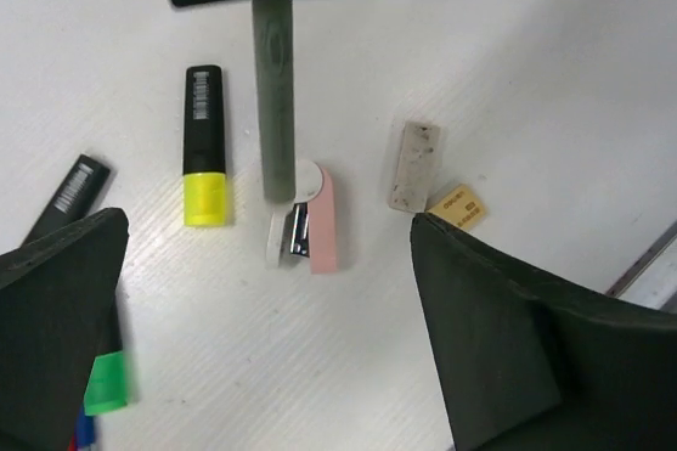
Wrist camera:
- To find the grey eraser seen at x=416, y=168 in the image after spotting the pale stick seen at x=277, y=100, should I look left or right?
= right
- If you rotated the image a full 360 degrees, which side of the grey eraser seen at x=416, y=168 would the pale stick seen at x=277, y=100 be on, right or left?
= left
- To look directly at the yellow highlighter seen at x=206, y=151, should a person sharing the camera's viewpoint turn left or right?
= left
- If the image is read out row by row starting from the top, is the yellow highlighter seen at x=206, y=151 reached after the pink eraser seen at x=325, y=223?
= no
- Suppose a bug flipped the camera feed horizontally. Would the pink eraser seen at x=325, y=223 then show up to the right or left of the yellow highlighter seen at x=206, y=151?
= left
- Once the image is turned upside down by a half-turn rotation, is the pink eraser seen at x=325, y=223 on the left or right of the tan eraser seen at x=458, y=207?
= right
